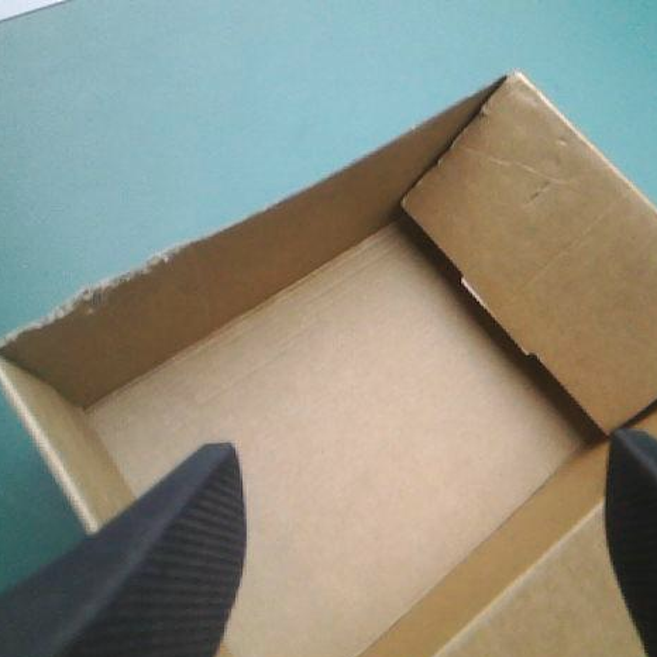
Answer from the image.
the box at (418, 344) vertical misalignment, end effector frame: 9 centimeters down.
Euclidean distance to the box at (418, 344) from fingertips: 29 centimeters.
